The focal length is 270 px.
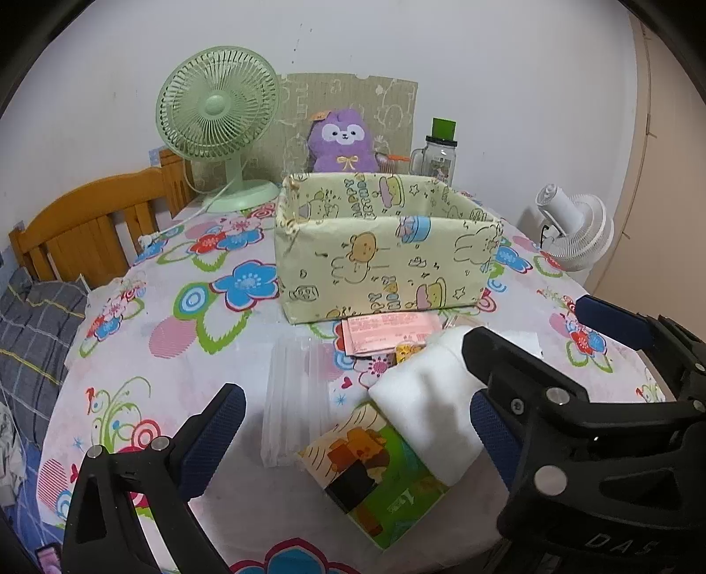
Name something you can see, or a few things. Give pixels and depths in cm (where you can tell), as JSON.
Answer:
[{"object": "green picture book", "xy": [375, 475], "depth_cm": 12.0}, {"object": "clear plastic sleeve", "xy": [294, 398]}, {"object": "folded white towel", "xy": [426, 400], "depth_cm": 13.7}, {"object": "yellow cartoon-print fabric box", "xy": [384, 247], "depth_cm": 19.9}, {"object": "pink packet", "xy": [388, 331], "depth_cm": 22.8}]

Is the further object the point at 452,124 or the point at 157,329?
the point at 452,124

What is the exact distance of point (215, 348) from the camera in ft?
0.707

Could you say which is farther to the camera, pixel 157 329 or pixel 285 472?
pixel 157 329

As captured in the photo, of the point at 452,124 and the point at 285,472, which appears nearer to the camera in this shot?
the point at 285,472

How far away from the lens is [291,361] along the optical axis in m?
0.211

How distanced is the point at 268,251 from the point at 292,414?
0.767 feet

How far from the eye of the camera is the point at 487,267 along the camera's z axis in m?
0.240

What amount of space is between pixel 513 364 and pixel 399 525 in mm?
98

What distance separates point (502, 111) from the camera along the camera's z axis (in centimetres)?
54.1

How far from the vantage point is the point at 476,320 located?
24.8 cm

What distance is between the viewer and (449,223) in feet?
0.653

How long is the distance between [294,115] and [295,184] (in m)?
0.392

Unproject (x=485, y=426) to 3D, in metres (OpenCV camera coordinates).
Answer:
(0.048, 0.044, 0.086)

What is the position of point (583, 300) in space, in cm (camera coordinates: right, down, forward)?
(14.1, -0.5, 12.5)

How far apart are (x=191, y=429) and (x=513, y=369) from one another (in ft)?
0.350

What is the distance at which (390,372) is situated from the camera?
0.496 ft

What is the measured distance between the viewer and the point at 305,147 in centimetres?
56.8
